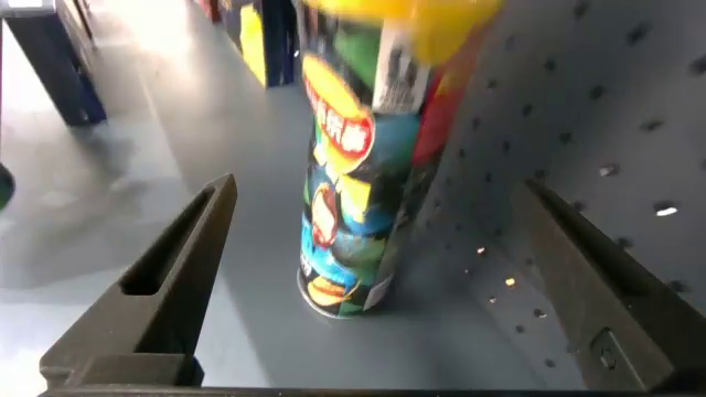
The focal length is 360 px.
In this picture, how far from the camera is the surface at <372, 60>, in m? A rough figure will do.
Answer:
0.12
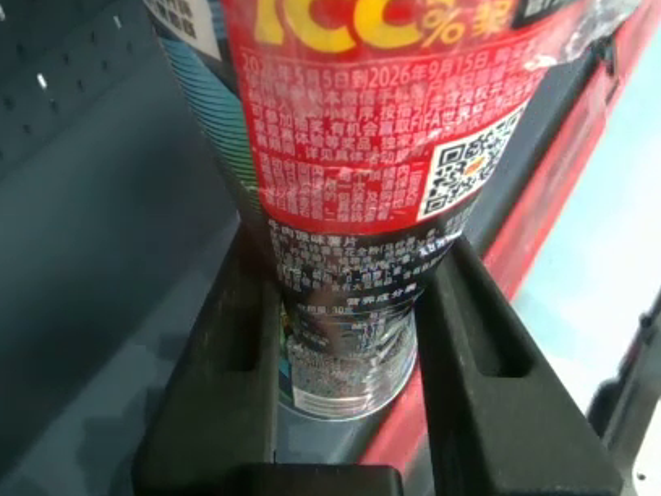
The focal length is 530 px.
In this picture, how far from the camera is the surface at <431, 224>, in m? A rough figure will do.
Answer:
0.07
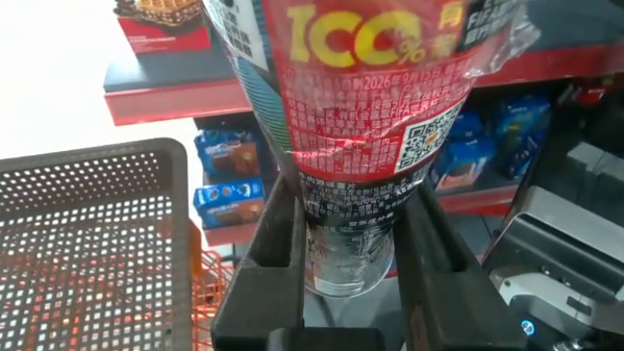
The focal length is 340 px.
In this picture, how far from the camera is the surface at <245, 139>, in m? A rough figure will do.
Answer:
0.72
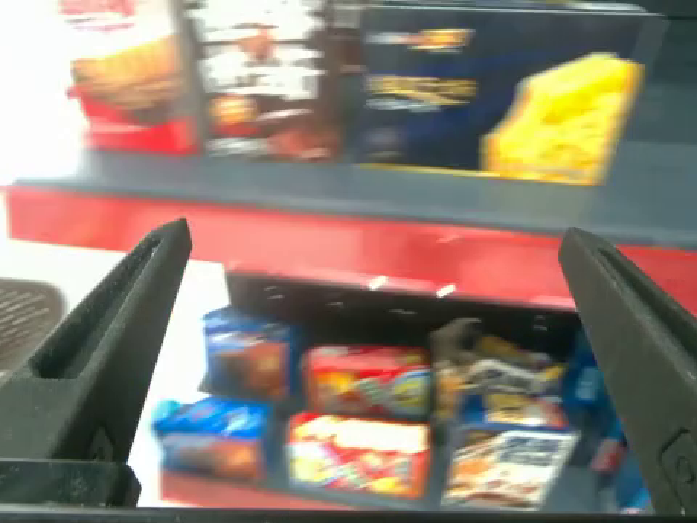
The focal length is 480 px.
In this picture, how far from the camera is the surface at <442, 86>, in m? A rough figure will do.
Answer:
0.29
